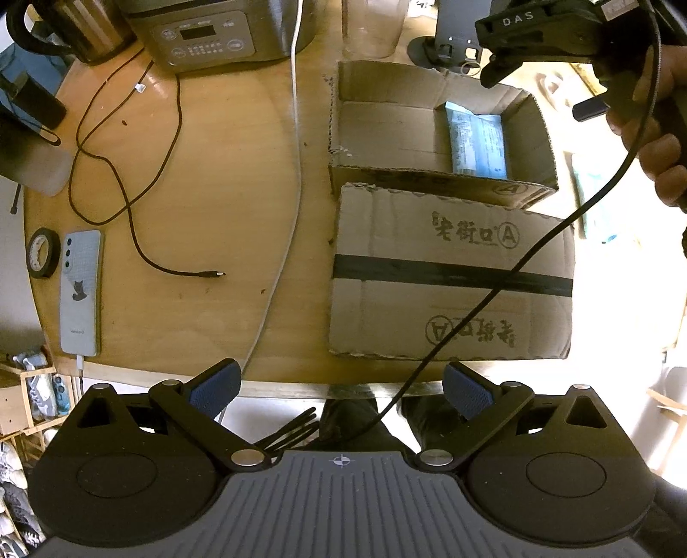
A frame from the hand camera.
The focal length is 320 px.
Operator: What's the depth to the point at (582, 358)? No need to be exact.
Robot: 32 cm
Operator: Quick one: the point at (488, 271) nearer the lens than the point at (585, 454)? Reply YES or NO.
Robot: NO
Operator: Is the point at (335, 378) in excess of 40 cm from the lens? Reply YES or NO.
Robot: NO
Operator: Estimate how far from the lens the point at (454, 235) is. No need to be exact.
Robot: 24 cm
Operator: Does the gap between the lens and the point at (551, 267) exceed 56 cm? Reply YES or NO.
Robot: NO
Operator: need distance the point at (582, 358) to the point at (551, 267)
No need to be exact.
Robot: 19 cm
